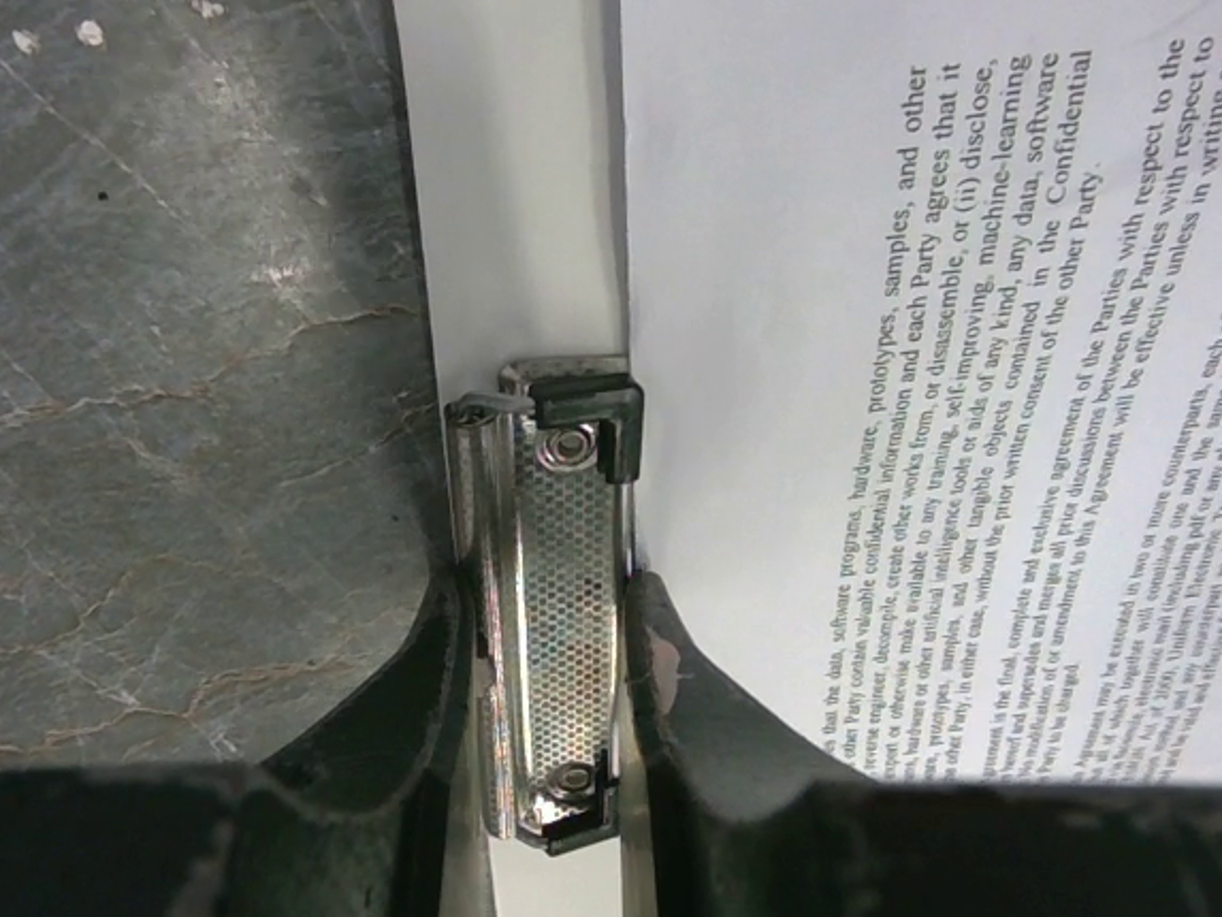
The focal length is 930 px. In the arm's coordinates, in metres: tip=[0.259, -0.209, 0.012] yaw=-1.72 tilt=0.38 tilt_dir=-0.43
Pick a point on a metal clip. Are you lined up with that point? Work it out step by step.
Metal clip: at (544, 438)
Spot straight below the gripper: (557, 589)
Error right in the picture ~ -0.001 m
Error up in the picture ~ 0.028 m
Picture right, in the arm's axes = (cos(yaw), sin(yaw)) = (cos(-1.72), sin(-1.72)) = (-0.149, -0.989)
Picture up, in the arm's axes = (-sin(yaw), cos(yaw)) = (0.989, -0.149)
Move = error right * picture right + error up * picture up = -0.001 * (-0.149, -0.989) + 0.028 * (0.989, -0.149) = (0.028, -0.003) m
Goal = tip + move = (0.259, -0.209) + (0.028, -0.003) = (0.287, -0.212) m
Length of the move = sqrt(0.028**2 + (-0.003)**2) = 0.028 m
Lined up (within 0.02 m)? 0.028 >= 0.02, so no
